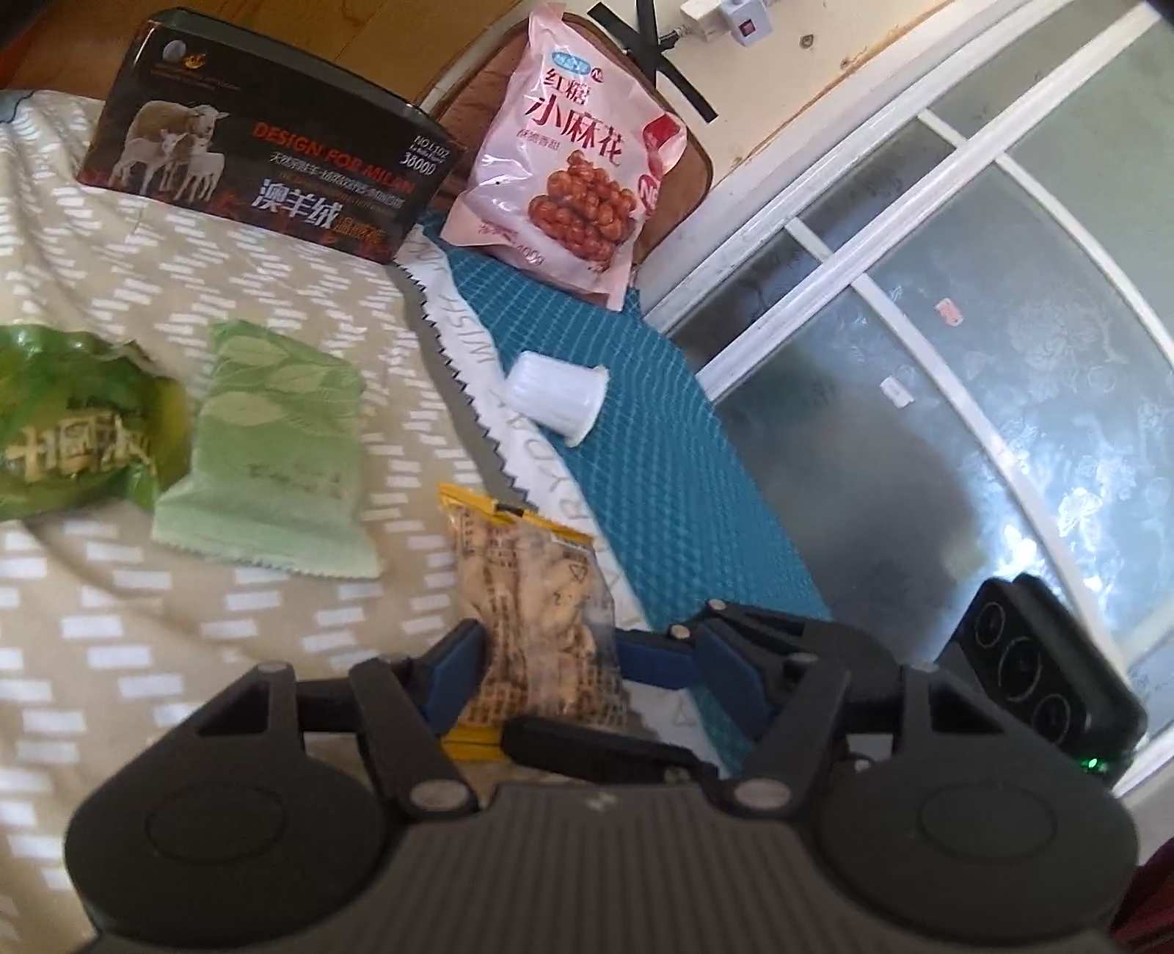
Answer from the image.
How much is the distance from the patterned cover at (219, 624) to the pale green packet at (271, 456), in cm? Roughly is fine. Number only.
5
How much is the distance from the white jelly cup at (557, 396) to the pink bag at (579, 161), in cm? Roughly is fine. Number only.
25
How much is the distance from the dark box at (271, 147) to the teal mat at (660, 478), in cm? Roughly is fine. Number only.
30
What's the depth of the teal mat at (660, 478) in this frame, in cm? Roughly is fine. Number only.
35
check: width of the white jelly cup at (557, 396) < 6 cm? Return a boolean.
true
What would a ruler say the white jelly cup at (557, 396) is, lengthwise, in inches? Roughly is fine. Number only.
2
